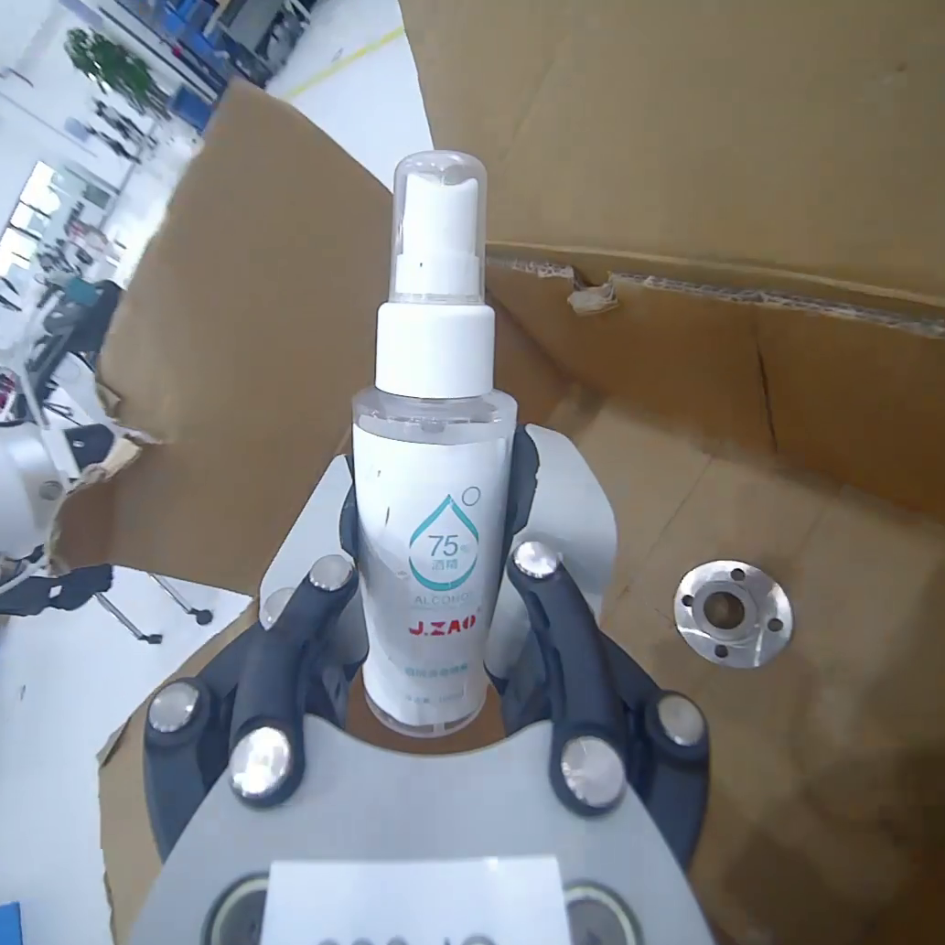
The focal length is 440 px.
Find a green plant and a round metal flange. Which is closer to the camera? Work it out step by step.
Green plant: pixel (112, 69), depth: about 393.5 cm
Round metal flange: pixel (733, 614), depth: about 22.8 cm
Depths: 22.8 < 393.5
Closer: round metal flange
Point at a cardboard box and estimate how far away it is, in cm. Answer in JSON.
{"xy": [784, 384], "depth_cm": 16.4}
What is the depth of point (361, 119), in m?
2.369
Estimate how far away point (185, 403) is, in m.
0.201
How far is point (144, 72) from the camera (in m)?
4.012
